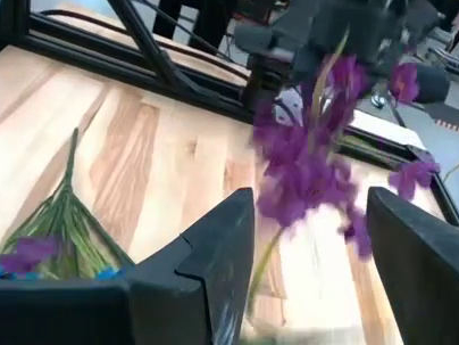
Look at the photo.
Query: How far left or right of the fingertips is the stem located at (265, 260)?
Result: Left: 24 millimeters.
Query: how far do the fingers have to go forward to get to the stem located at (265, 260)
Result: 248 millimeters.
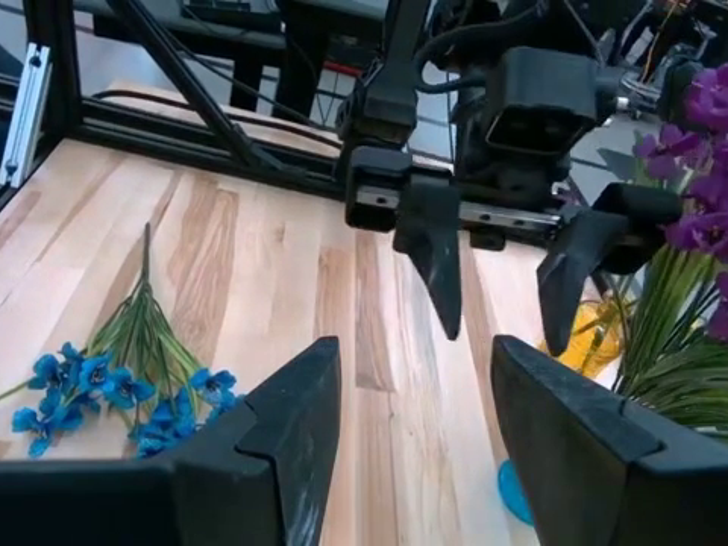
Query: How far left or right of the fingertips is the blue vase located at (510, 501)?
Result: Right: 108 millimeters.
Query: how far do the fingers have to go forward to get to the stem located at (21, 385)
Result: 200 millimeters.
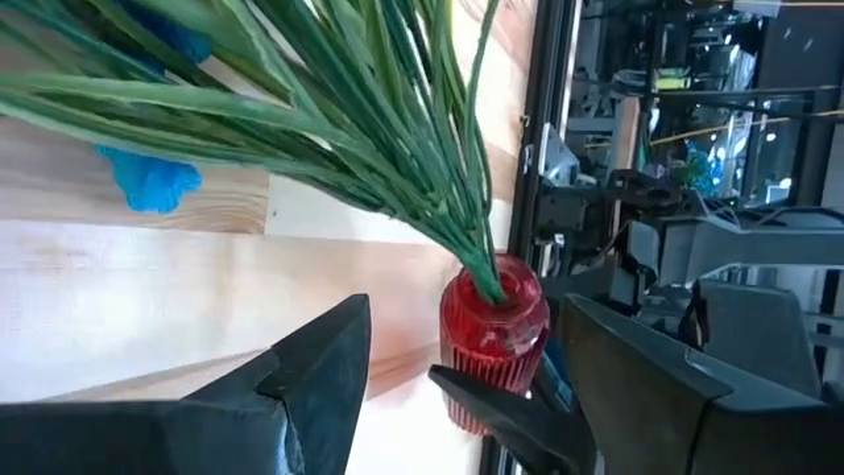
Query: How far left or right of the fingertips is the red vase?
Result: Right: 18 millimeters.
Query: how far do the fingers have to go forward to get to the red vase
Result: 57 millimeters.
